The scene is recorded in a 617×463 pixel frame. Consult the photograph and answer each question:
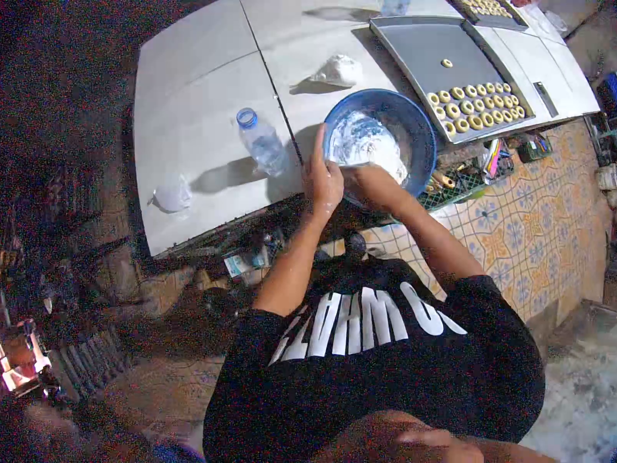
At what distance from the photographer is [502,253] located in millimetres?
1345

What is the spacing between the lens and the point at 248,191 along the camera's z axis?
56.5 cm

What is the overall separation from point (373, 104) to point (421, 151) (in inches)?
6.42

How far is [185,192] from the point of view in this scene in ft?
1.802

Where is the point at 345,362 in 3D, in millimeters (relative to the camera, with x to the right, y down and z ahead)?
(43, 159, 254)

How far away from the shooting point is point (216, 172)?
585mm

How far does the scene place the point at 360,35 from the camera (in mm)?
506

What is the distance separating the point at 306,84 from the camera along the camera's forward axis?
55.0cm

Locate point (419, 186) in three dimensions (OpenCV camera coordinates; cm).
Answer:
(27.1, -11.1, 52.8)

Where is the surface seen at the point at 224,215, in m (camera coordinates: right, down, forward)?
(-0.213, -0.041, 0.573)

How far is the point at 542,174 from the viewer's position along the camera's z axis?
1253 mm

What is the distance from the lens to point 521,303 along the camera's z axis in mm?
1328

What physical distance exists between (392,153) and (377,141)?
0.156 ft

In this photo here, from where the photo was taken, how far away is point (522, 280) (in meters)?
1.310
